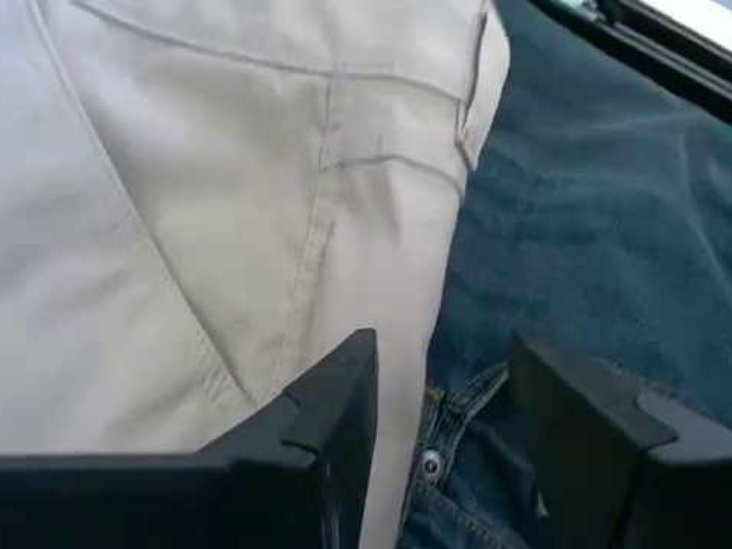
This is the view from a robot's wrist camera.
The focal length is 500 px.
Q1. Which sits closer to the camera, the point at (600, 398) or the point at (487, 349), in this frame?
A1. point at (600, 398)

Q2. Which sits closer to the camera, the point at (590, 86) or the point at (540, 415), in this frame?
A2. point at (540, 415)

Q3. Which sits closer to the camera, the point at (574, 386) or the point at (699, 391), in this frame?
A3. point at (574, 386)

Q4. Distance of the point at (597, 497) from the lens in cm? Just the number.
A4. 6.7

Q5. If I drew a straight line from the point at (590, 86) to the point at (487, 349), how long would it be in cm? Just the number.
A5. 16.9

